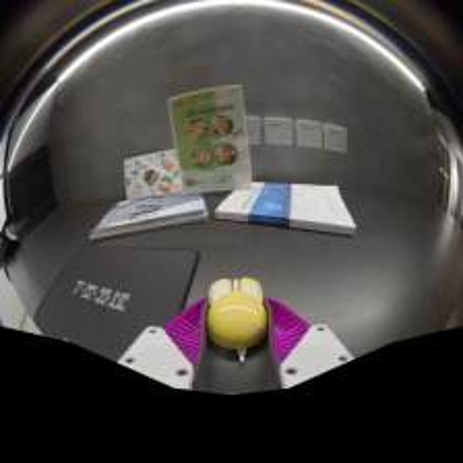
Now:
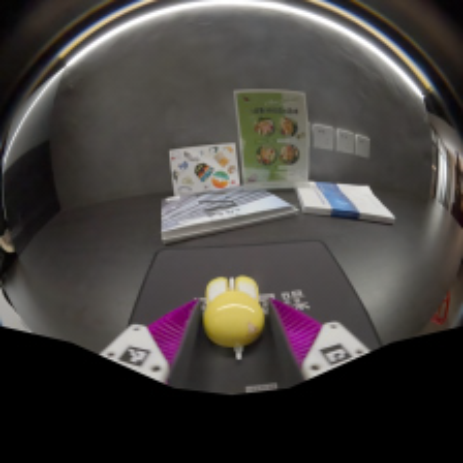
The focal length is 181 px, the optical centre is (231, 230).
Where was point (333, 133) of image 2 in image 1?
[292, 125]
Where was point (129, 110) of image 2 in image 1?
[99, 125]
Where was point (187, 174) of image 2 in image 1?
[137, 180]
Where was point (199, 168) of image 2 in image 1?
[147, 174]
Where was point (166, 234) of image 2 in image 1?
[94, 233]
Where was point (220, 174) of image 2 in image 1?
[165, 179]
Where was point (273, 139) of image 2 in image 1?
[207, 140]
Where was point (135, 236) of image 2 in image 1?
[83, 234]
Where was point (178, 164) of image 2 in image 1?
[131, 171]
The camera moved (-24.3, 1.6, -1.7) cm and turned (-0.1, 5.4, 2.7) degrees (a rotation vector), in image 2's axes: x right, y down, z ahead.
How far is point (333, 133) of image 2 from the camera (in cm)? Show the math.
Same point in image 1: (292, 125)
Lens distortion: too large to triangulate
Depth by eye ~ 50.8 cm
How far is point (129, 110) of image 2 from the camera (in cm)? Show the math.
Same point in image 1: (99, 125)
Lens distortion: too large to triangulate
Depth by eye ~ 43.9 cm
